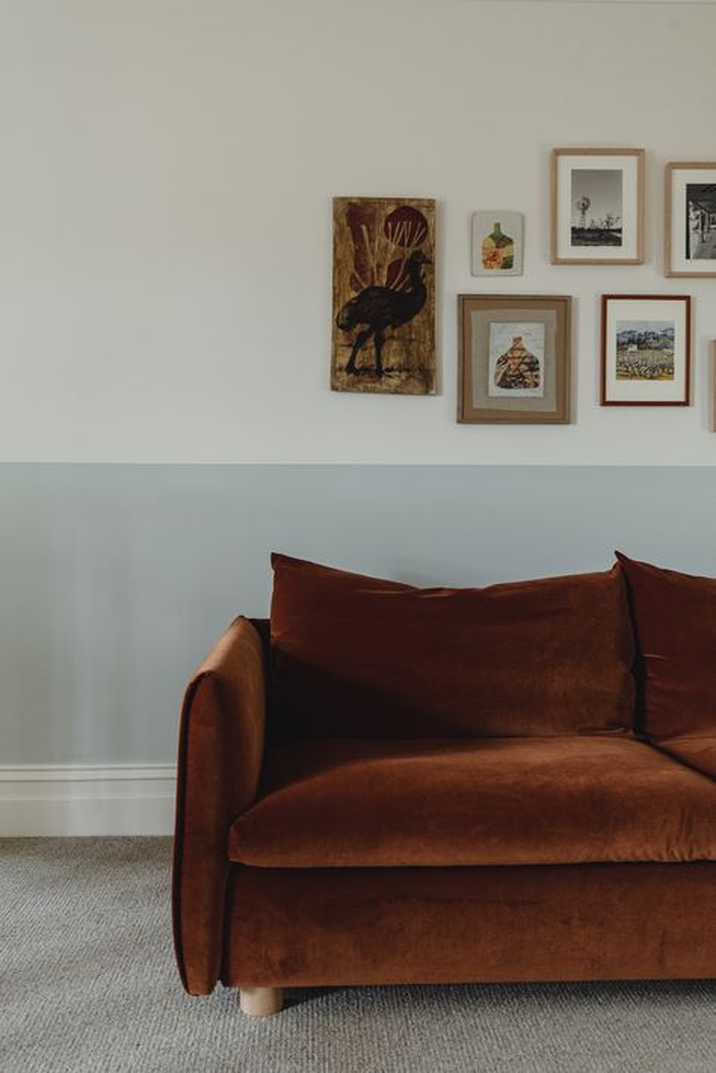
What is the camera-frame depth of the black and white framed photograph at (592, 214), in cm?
290.8
